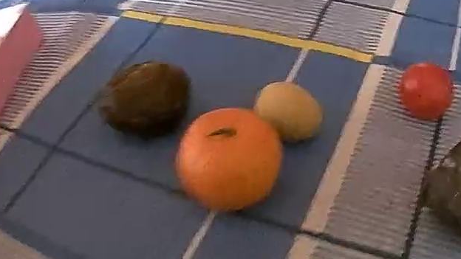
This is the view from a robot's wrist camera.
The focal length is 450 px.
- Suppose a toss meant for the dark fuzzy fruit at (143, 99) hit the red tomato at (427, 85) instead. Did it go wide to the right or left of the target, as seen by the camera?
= right
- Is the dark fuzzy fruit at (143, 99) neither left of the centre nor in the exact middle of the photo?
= no
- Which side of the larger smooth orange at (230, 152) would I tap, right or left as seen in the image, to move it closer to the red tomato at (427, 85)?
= left
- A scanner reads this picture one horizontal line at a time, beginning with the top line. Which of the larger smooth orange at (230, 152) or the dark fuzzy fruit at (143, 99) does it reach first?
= the dark fuzzy fruit
